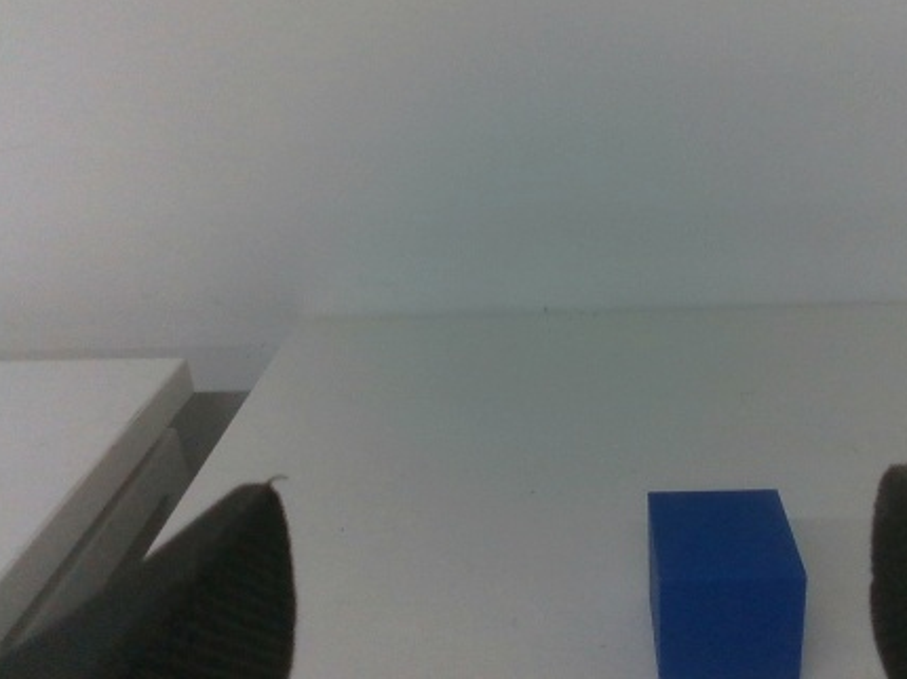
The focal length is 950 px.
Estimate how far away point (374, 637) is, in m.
0.377
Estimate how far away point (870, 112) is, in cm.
58.4
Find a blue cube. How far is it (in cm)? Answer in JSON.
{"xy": [726, 566], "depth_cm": 32.1}
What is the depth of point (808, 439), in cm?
49.0
